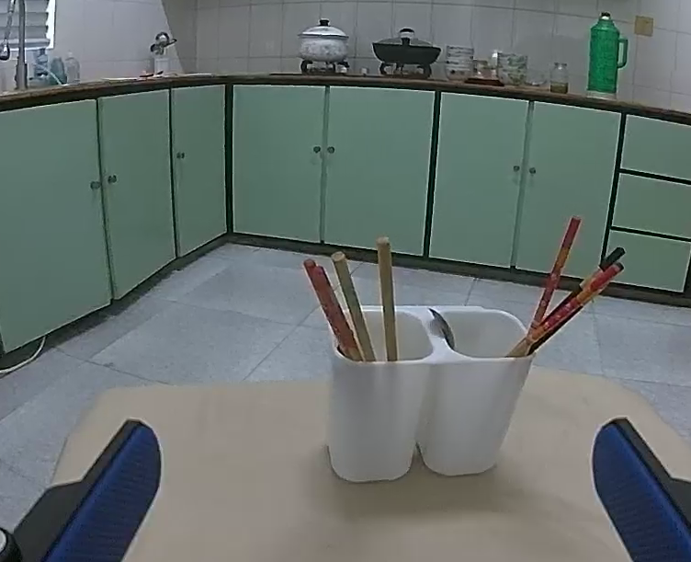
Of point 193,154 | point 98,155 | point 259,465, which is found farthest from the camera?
point 193,154

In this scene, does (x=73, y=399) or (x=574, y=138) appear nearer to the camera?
(x=73, y=399)

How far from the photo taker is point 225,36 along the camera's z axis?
2933mm

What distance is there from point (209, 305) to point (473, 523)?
1717 millimetres

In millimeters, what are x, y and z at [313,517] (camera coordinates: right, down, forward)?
(-25, 174, 392)

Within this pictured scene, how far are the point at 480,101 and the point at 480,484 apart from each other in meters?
1.92

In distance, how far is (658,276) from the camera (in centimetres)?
206.1

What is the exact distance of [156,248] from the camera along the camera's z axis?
2.11 metres

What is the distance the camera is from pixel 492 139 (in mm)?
2127

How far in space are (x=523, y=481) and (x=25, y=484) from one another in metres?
1.10

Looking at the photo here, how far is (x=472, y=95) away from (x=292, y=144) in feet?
2.68

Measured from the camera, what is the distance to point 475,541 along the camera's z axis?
14.53 inches

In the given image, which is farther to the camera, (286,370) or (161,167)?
(161,167)

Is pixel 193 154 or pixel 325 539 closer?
pixel 325 539

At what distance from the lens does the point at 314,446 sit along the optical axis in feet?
1.54

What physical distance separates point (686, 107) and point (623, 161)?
0.74 meters

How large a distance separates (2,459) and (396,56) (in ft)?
7.04

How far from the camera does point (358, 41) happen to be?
2702 mm

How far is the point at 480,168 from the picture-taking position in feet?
7.16

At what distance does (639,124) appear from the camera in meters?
1.89

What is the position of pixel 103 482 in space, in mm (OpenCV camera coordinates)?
(-45, 37, 93)

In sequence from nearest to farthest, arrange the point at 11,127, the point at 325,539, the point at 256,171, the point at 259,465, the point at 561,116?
the point at 325,539 < the point at 259,465 < the point at 11,127 < the point at 561,116 < the point at 256,171

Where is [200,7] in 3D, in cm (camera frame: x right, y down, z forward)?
(-85.5, -157.1, 292.1)
